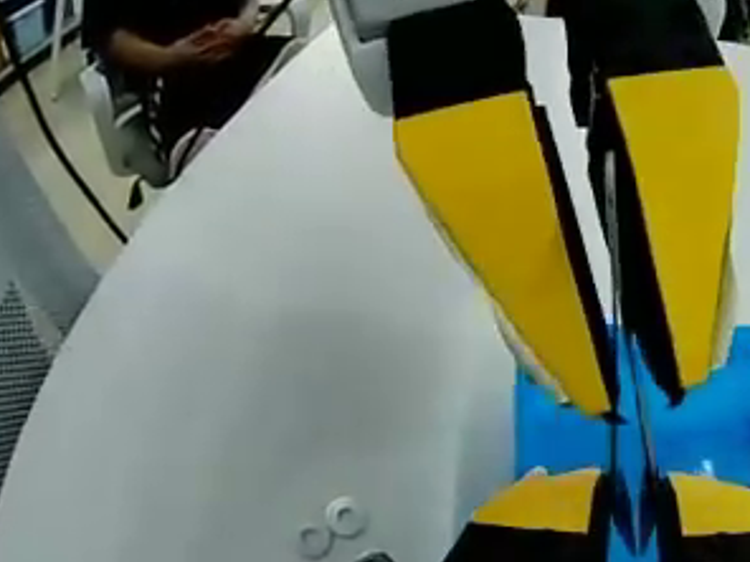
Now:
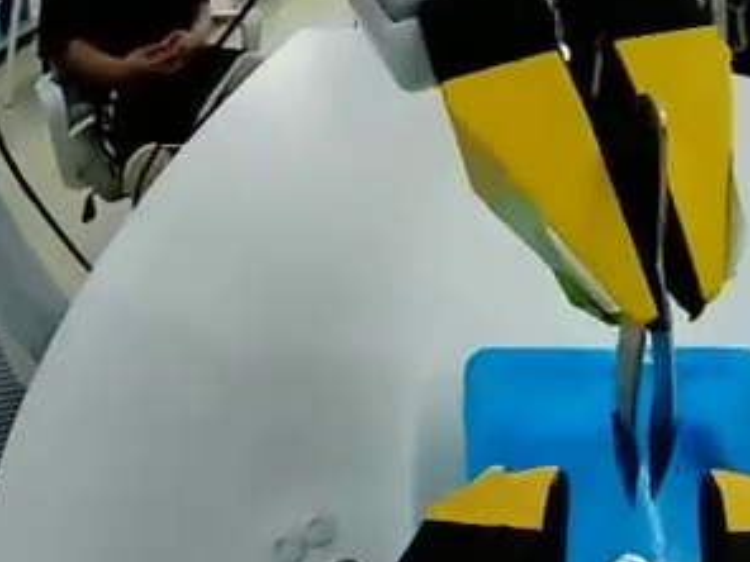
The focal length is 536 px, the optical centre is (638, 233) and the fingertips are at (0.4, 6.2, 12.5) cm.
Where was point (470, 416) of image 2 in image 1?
[520, 411]
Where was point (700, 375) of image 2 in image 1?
out of view
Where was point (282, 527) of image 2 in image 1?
[310, 516]
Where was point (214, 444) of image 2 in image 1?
[243, 428]
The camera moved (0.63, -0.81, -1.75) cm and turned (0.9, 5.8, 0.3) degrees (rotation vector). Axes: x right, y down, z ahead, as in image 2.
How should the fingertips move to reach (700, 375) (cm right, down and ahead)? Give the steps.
In image 1: out of view, so can't triangulate
Estimated depth ~ 21.9 cm
Right of the camera ~ 2.6 cm
Down from the camera ~ 6.0 cm
Offset = (right, down, depth) - fingertips = (2.6, 6.0, 21.9) - (0.4, 6.2, 12.5) = (2.2, -0.2, 9.4) cm
Would the fingertips close on that exact spot? no
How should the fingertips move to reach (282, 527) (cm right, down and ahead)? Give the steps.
In image 1: (310, 516)
Lens distortion: too large to triangulate
Estimated depth ~ 14.8 cm
Right of the camera ~ -13.6 cm
Down from the camera ~ 11.3 cm
Offset = (right, down, depth) - fingertips = (-13.6, 11.3, 14.8) - (0.4, 6.2, 12.5) = (-14.0, 5.1, 2.3) cm
Would the fingertips close on that exact spot? no
